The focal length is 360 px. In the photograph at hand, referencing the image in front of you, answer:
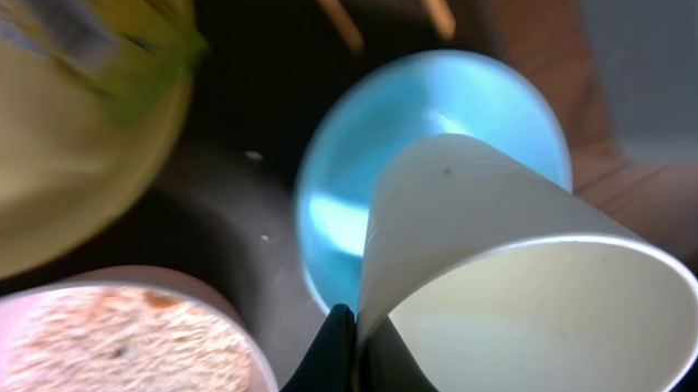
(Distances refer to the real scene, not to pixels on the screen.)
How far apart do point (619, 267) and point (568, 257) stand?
1.5 centimetres

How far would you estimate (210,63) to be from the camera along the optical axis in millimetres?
151

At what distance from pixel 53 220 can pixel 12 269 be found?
2.1cm

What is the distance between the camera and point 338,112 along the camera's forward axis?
5.00 inches

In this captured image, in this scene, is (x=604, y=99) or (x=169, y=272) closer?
(x=169, y=272)

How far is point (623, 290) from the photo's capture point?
10.6cm

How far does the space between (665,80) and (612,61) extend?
29 mm

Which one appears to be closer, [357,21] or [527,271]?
[527,271]

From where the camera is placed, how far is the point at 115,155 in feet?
0.469

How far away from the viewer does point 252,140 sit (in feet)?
0.527

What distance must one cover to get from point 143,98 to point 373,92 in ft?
0.268

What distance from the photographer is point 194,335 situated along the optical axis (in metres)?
0.154

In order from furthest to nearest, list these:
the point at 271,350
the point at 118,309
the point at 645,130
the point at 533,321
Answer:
1. the point at 645,130
2. the point at 271,350
3. the point at 118,309
4. the point at 533,321

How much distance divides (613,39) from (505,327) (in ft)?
0.566

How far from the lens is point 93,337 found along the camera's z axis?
0.469 feet

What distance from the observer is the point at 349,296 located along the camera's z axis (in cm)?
15.3

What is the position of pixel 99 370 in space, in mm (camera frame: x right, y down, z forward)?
(-102, 71, 146)

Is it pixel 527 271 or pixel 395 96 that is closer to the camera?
pixel 527 271

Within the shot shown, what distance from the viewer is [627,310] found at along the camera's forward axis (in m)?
0.105

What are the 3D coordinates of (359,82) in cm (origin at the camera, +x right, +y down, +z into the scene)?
(0.5, -5.4, 16.9)

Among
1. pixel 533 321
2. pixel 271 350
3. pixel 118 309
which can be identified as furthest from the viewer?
pixel 271 350

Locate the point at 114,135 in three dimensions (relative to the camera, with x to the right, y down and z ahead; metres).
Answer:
(-0.093, -0.024, 0.142)

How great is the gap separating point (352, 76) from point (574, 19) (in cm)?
13.8
